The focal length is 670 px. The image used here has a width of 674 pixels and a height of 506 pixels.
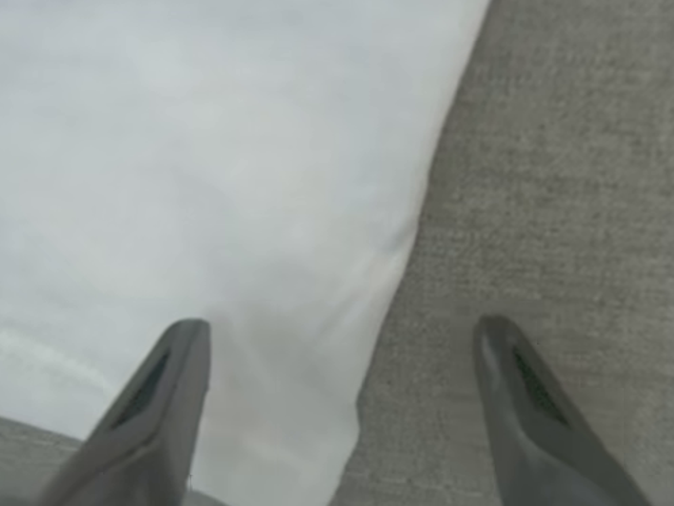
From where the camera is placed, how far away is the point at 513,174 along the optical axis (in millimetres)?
100

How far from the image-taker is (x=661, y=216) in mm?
96

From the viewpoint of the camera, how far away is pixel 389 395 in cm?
11.0

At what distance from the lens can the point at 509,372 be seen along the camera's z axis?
9.3 centimetres

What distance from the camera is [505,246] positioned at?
0.103 m

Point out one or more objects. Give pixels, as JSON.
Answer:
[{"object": "white sleeve", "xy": [92, 162]}]

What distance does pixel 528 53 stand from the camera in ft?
0.309

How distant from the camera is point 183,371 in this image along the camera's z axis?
0.091 m

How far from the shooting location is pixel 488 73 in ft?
0.316
